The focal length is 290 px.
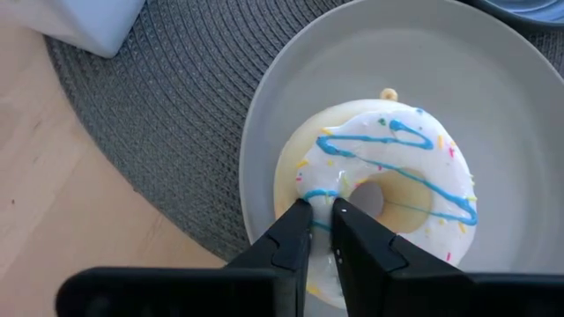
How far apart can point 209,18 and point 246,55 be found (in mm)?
29

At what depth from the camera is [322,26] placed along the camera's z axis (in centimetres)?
15.0

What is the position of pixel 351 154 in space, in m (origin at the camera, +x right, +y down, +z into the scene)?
(0.024, -0.003, 0.104)

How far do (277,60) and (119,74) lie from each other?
7.9 centimetres

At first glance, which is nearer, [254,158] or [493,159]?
[254,158]

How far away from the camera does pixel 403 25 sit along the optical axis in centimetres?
16.0

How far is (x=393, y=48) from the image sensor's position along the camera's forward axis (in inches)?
6.39

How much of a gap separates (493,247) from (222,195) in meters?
0.152

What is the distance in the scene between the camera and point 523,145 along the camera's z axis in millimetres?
173

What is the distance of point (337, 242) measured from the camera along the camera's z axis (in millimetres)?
70

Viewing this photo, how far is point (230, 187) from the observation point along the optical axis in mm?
142

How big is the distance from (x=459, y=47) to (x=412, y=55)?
29mm

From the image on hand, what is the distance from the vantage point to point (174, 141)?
140mm

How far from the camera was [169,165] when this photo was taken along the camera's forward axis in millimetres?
137

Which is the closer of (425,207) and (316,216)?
(316,216)

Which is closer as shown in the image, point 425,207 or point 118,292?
point 118,292

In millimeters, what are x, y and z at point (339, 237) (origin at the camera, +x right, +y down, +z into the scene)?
(14, 19, 71)
